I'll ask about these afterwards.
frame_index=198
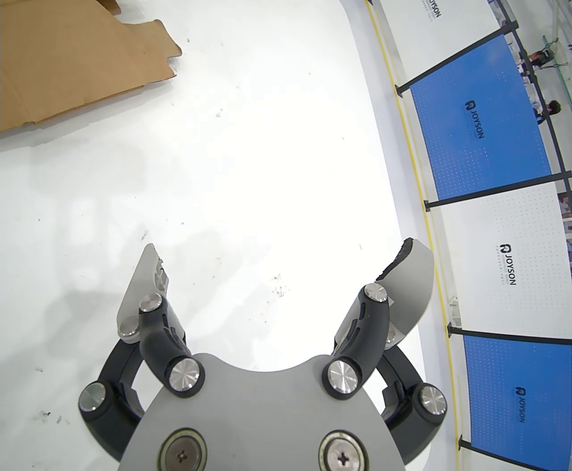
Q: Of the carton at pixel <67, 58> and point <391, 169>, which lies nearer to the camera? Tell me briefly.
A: Should be the carton at pixel <67, 58>.
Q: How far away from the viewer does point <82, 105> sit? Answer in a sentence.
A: I'd estimate 14.2 centimetres.
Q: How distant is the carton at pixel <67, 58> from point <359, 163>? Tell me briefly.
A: Approximately 36.6 centimetres.
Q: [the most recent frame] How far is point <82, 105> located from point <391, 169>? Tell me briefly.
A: Close to 231.9 centimetres.
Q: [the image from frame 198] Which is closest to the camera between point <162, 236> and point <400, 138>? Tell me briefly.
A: Going with point <162, 236>.
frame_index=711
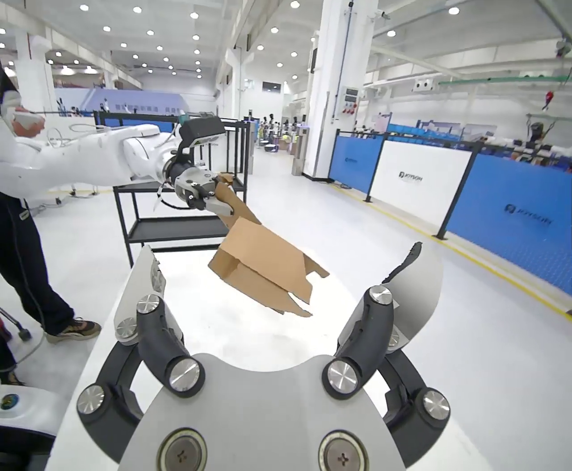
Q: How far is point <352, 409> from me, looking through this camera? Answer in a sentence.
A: I'd estimate 5.3 centimetres.
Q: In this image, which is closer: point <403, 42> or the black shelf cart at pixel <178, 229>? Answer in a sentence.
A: The black shelf cart at pixel <178, 229> is nearer.
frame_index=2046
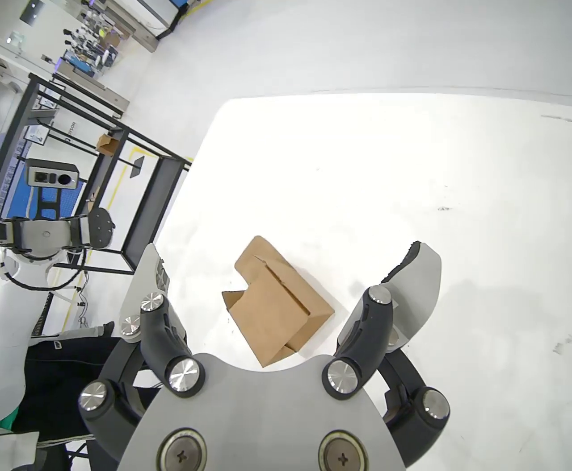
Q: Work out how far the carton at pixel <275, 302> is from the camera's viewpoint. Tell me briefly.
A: 24.2 centimetres from the camera.
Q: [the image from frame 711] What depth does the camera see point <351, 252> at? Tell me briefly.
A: Looks like 215.4 centimetres.
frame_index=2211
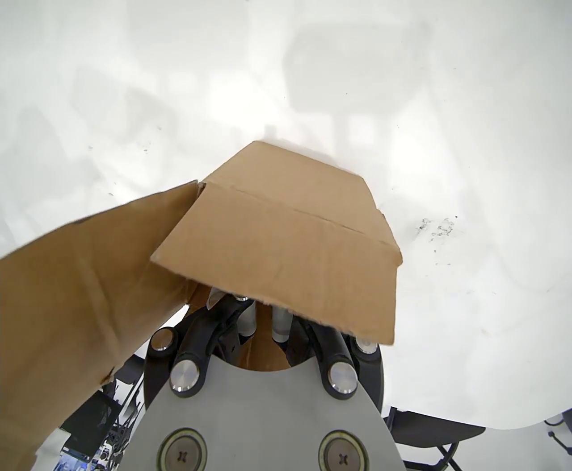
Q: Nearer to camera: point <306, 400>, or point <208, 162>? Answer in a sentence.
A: That would be point <306, 400>.
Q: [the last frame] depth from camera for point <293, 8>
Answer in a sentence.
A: It's roughly 10.0 centimetres from the lens.
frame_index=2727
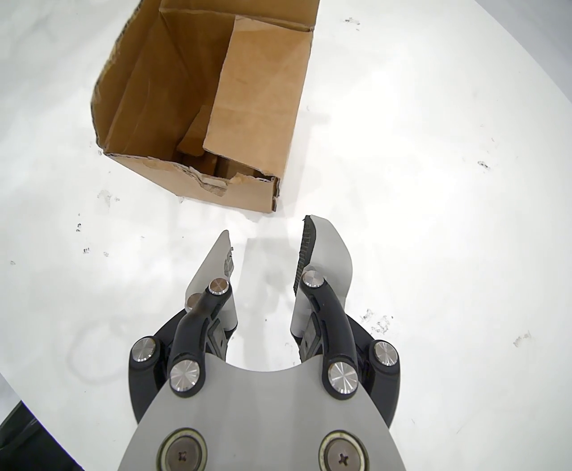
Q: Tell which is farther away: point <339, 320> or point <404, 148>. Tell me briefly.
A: Looks like point <404, 148>.
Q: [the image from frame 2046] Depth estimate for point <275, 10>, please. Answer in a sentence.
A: I'd say 175.2 centimetres.
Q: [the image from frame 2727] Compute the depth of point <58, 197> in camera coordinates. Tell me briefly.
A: Maybe 18.3 centimetres.
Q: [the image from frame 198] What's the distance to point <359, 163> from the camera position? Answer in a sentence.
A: The depth is 35.5 centimetres.
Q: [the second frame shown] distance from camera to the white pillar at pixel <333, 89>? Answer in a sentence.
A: I'd say 389.9 centimetres.
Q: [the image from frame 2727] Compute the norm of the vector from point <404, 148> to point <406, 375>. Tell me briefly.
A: Looks like 19.0 centimetres.
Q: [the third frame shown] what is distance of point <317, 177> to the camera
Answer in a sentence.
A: It's 34.0 centimetres away.
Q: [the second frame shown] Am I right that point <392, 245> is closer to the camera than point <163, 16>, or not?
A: yes
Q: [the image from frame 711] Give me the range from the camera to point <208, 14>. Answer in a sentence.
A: It's 417.5 centimetres away.
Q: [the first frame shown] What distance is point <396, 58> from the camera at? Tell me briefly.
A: Somewhere near 242.8 centimetres.
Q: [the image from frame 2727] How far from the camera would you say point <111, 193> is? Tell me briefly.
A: Close to 18.1 centimetres.
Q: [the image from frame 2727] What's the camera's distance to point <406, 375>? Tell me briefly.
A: About 16.8 centimetres from the camera.
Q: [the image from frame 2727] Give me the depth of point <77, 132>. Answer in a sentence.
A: It's roughly 18.4 centimetres from the lens.
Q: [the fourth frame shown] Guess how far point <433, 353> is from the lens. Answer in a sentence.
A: The depth is 22.0 centimetres.
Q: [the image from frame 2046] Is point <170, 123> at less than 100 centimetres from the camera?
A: no
